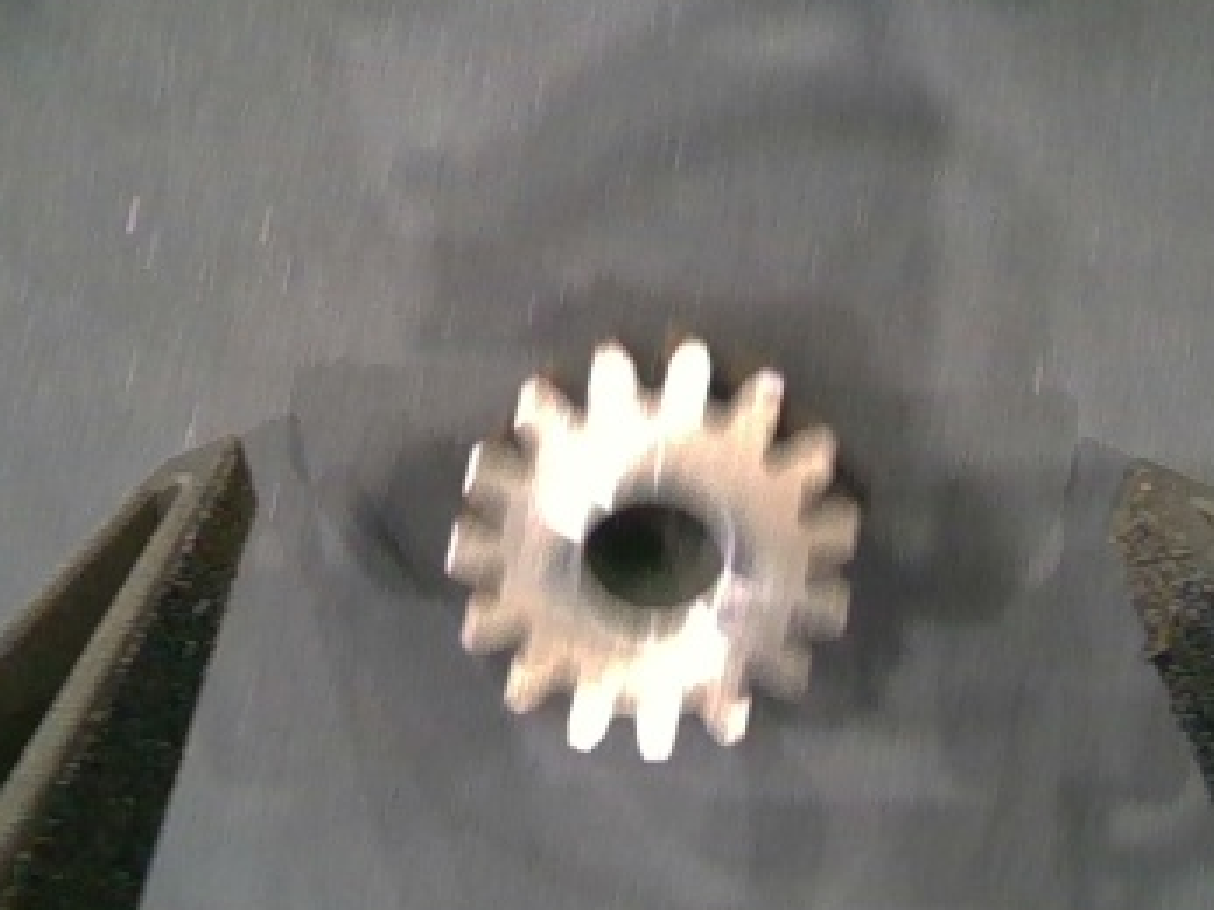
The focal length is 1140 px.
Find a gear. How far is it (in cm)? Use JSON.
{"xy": [715, 558], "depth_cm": 12.1}
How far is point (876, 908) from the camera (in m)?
0.157
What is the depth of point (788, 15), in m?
0.126
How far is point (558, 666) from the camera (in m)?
0.120
